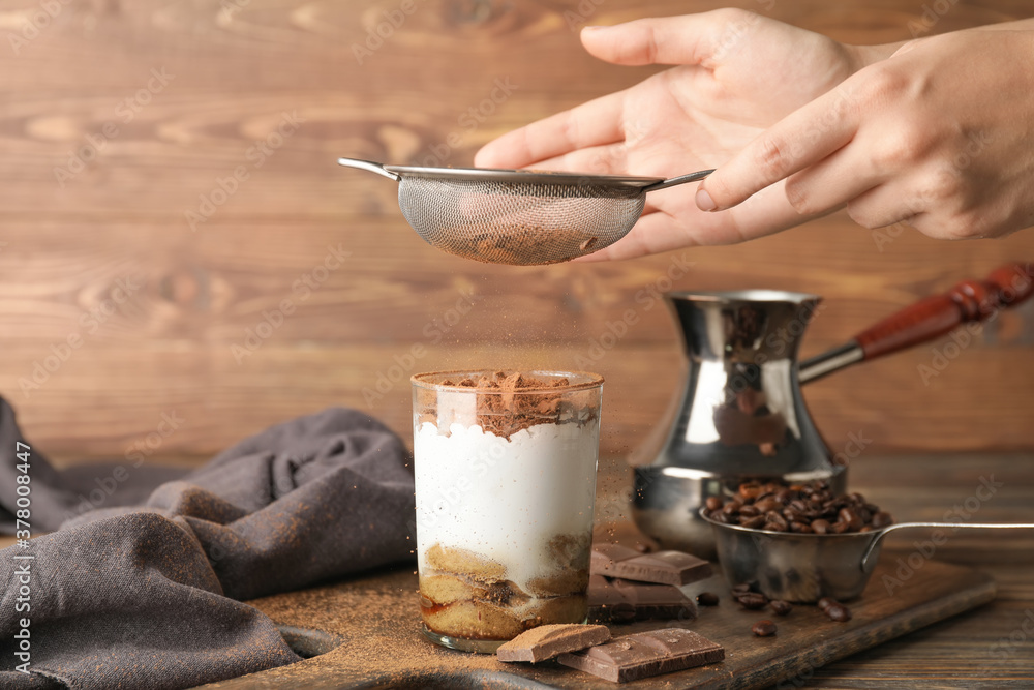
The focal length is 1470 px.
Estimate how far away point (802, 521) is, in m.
0.577
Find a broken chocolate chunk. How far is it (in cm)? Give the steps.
Location: (644, 655)
Endpoints: (561, 663), (721, 647)
Size in the image = √((721 − 561)² + (663 − 647)²) = 161 px
Actual size ≈ 5.5 cm
Depth = focal length × actual size / size in the image = 1470 × 5.5 / 161 = 50.2 cm
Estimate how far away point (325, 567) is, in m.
0.605
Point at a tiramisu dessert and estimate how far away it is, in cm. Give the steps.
Location: (504, 500)
Endpoints: (491, 649), (514, 371)
Size in the image = √((514 − 491)² + (649 − 371)²) = 279 px
Actual size ≈ 10.0 cm
Depth = focal length × actual size / size in the image = 1470 × 10.0 / 279 = 52.7 cm
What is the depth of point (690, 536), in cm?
63.9
